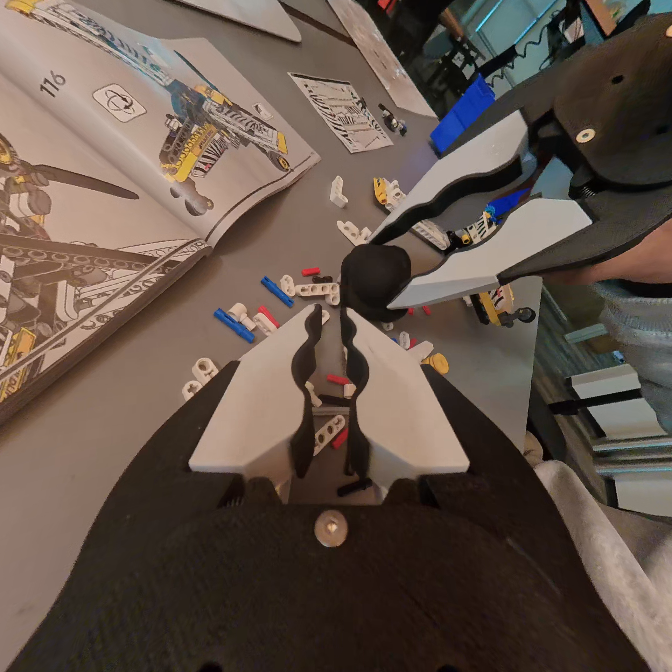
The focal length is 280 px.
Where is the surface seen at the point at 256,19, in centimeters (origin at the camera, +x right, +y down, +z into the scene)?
(-8.3, -33.3, 29.7)

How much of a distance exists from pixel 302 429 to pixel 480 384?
0.273 meters

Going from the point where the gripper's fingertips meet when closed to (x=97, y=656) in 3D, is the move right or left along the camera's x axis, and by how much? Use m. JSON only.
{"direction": "left", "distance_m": 0.032}

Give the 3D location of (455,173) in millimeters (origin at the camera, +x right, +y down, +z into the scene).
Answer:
(66, -90, 157)

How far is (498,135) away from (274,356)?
160 millimetres

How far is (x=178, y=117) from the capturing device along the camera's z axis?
0.155 metres

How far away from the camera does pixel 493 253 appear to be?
0.140 metres

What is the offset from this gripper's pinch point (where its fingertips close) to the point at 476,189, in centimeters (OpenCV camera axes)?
(8.1, -7.0, 1.1)

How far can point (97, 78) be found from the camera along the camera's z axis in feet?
0.432

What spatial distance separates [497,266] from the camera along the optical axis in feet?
0.455

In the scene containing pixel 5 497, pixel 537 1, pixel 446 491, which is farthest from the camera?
pixel 537 1

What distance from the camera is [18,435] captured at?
0.092m

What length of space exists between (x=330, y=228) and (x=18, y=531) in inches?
9.25

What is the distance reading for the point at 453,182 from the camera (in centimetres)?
15.7

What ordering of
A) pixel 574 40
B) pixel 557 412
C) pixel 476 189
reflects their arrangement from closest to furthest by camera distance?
pixel 476 189
pixel 557 412
pixel 574 40

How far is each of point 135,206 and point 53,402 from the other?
0.084 metres

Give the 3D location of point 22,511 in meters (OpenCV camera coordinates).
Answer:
(-0.096, 0.054, 0.086)

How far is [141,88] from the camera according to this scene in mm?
145

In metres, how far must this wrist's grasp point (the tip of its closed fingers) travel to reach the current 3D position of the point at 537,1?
7.833

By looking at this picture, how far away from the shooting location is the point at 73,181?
4.36 inches

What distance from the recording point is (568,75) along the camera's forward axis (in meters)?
0.127

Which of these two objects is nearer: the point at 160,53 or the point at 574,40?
the point at 160,53

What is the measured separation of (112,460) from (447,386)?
0.121m

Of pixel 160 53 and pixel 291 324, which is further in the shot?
pixel 160 53

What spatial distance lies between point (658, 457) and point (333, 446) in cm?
331.2

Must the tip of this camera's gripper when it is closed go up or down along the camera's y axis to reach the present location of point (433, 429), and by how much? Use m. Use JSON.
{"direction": "down", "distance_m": 0.039}

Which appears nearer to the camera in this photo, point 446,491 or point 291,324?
point 446,491
